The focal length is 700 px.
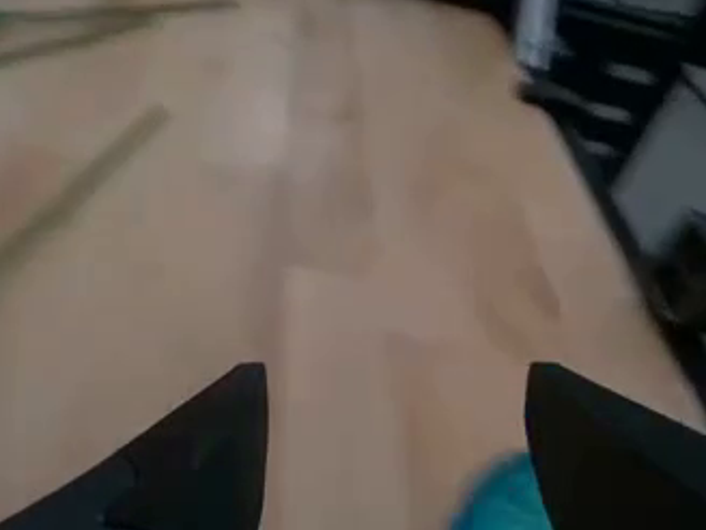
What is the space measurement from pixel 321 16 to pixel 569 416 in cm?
54.1

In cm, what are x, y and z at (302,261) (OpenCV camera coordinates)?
(-2.4, -0.1, 33.4)

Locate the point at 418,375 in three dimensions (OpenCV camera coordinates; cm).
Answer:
(2.8, 4.7, 29.5)

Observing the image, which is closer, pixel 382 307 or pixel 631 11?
pixel 382 307

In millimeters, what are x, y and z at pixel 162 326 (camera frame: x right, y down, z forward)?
(-77, 25, 281)

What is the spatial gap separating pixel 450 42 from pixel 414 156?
0.22 metres

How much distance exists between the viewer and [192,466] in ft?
0.23

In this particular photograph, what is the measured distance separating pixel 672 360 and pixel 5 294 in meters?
0.31

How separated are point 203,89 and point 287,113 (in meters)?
0.06

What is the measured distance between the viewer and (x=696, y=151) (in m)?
2.71

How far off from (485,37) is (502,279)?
354mm

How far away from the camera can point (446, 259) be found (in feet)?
1.20

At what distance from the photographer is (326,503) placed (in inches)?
9.40

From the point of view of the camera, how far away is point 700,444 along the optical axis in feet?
0.25

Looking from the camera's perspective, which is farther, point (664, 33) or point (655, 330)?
point (664, 33)

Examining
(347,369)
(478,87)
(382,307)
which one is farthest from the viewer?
(478,87)

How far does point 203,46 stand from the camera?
48.3 cm

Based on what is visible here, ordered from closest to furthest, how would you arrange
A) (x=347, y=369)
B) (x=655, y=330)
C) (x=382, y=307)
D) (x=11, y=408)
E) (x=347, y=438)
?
1. (x=11, y=408)
2. (x=347, y=438)
3. (x=347, y=369)
4. (x=382, y=307)
5. (x=655, y=330)

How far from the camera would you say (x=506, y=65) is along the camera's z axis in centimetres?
59.7

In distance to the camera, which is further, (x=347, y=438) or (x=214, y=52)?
(x=214, y=52)

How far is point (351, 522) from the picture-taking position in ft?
0.77

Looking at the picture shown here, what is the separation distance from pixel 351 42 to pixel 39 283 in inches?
13.88

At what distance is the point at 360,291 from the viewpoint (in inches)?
12.90
